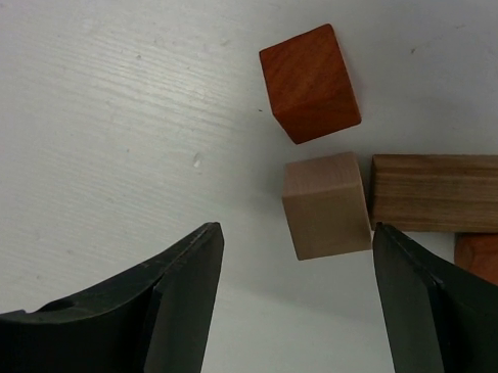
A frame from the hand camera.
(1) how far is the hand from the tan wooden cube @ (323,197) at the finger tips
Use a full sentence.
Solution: The distance separating the tan wooden cube @ (323,197) from the fingertips is 1.7 centimeters.
